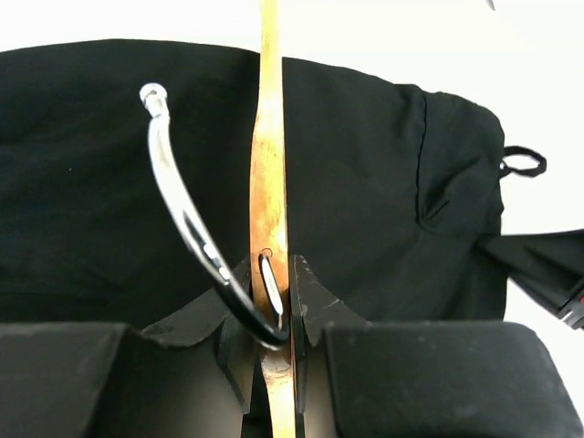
What depth would a depth sensor at the camera report for the trousers near 383,182? Reply in plain English.
=> Roughly 245mm.
The spot at pixel 364,192 or the spot at pixel 91,213, farther from camera? Reply in plain English.
=> The spot at pixel 364,192 is the more distant one.
distance the spot at pixel 338,170 and the trousers near 383,182
Reply in plain English.
=> Around 36mm, point to point.
How far away does the spot at pixel 183,321 sit from the point where this was shot? Reply in plain English.
=> It's roughly 78mm from the lens.
Which is the more distant of the spot at pixel 324,313 and the spot at pixel 285,111? Reply in plain English.
=> the spot at pixel 285,111
